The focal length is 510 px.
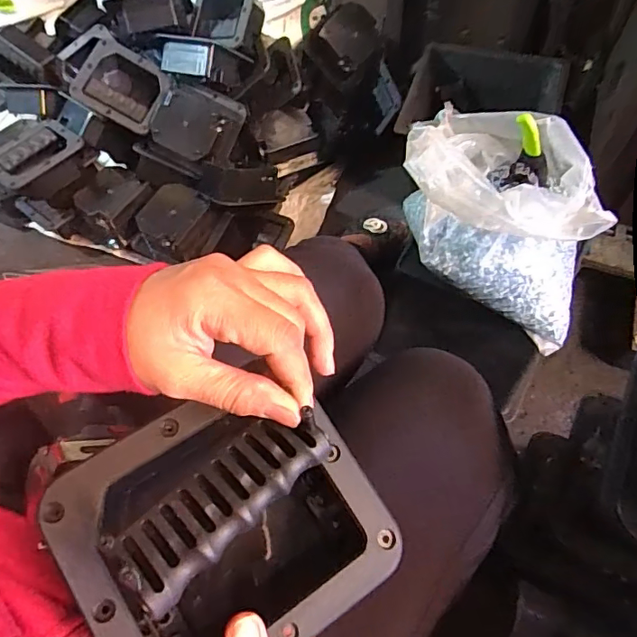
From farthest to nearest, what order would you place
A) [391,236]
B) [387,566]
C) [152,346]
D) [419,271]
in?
[391,236] → [419,271] → [387,566] → [152,346]

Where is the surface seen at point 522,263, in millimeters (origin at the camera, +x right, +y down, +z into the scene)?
(217, -58, 536)

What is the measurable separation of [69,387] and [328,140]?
861 mm

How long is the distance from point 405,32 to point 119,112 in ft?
2.06

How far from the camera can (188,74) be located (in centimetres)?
92.5

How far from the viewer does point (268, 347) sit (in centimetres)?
23.7

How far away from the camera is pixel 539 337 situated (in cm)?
59.4

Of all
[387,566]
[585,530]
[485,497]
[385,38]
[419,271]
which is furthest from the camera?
[385,38]

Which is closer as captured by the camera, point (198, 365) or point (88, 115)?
point (198, 365)

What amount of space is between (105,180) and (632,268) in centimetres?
95.6

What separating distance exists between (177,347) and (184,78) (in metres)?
0.86

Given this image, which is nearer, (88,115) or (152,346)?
(152,346)

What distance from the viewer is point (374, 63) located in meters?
1.04

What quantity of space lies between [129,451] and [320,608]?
0.409 feet

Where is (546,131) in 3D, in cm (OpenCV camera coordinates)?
(24.4, -20.1, 54.1)

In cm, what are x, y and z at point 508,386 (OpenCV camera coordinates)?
(26.0, 9.3, 69.2)

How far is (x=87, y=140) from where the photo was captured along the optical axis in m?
0.94

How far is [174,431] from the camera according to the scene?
269mm

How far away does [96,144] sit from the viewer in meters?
0.95

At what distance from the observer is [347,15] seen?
102.8 centimetres

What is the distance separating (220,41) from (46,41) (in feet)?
1.94

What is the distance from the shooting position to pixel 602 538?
17.36 inches

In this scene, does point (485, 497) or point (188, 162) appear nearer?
point (485, 497)
